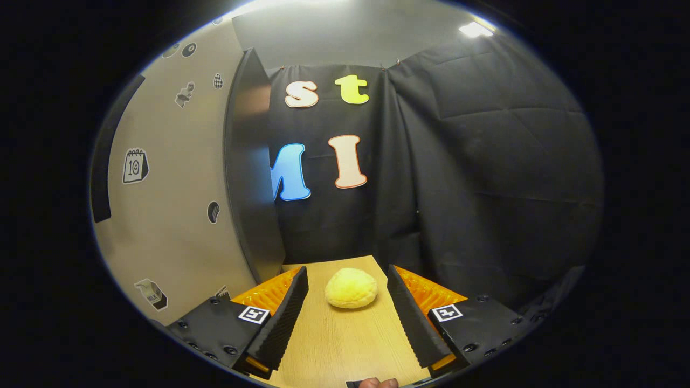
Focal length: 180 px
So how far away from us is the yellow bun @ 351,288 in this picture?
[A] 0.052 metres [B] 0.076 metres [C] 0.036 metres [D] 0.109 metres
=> D
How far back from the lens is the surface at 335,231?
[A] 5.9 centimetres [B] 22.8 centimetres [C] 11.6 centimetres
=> B
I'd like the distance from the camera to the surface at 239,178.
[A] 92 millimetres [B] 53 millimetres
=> A
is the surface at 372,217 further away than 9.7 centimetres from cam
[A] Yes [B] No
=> A
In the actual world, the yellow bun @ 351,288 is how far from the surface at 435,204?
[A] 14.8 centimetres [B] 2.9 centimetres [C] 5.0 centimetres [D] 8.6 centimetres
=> A
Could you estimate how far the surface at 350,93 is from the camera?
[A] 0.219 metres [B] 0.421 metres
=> A
